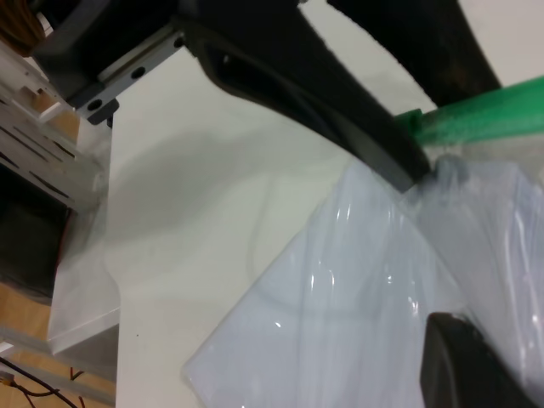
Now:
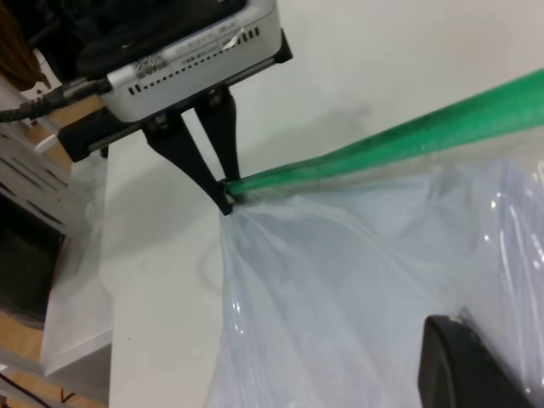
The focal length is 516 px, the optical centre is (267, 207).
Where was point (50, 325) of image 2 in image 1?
[58, 302]
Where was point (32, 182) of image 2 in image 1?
[36, 153]
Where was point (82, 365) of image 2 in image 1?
[90, 344]
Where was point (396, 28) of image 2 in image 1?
out of view
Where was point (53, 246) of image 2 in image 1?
[58, 219]
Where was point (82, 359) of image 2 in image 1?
[91, 338]
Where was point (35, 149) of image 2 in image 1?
[39, 117]
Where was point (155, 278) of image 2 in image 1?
[164, 268]
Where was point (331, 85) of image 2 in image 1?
[368, 47]
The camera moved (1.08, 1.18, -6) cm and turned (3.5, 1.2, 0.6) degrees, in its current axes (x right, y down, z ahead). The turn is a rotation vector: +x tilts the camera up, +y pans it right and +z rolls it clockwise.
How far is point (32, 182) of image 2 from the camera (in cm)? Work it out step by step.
Same point in image 1: (36, 153)
Lens distortion: small
Without the rotation = (36, 153) rotated by (-3.5, -1.2, -0.6) degrees = (24, 187)
Parallax in x = 24 − 32 = -8 px, too small to triangulate
Depth ≈ 97.7 cm
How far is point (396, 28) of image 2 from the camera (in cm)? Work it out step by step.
Same point in image 1: out of view, so can't triangulate
Depth ≈ 48.5 cm
